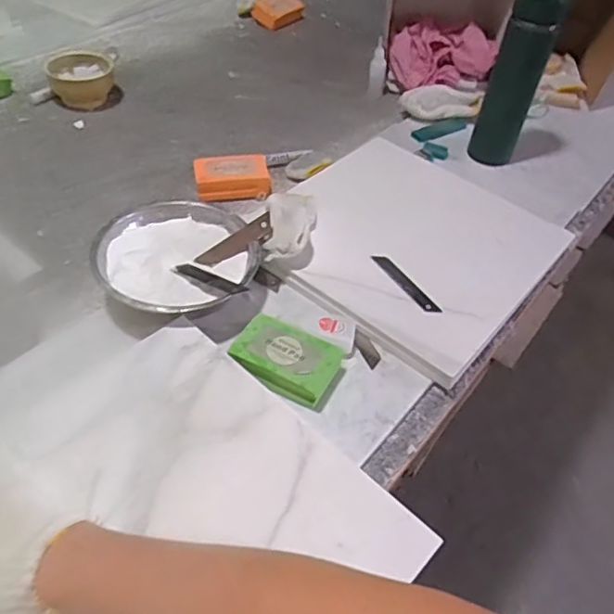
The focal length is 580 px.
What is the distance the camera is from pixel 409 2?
998 mm

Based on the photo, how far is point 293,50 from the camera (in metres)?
1.063

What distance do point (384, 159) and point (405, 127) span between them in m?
0.118

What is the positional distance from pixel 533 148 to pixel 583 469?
87.8 centimetres

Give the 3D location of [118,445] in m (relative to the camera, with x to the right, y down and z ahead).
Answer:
(-0.148, 0.109, 0.455)

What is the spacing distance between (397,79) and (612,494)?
3.557ft

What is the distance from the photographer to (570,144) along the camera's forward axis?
90.4 cm

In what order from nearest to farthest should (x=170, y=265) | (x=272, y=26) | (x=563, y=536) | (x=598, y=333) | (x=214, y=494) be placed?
(x=214, y=494) → (x=170, y=265) → (x=272, y=26) → (x=563, y=536) → (x=598, y=333)

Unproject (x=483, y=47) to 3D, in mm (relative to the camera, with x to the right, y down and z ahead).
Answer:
(294, -431, 966)

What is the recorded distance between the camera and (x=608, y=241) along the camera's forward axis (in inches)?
76.01

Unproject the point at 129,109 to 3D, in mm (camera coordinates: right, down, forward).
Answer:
(-272, -302, 890)

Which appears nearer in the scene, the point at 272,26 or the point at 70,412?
the point at 70,412

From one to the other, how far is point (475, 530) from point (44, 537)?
1.107 metres

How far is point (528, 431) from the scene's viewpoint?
1452 millimetres

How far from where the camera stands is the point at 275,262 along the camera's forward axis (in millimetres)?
636

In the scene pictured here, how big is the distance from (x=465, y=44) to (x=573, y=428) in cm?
99.9

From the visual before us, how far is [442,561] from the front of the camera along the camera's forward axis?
120.7 centimetres

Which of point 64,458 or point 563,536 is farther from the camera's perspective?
point 563,536

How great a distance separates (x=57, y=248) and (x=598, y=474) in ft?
4.387

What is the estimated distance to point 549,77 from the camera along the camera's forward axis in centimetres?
103.3

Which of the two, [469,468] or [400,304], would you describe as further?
[469,468]

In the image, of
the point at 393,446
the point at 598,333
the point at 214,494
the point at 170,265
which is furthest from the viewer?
the point at 598,333

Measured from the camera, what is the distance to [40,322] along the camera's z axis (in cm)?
57.0
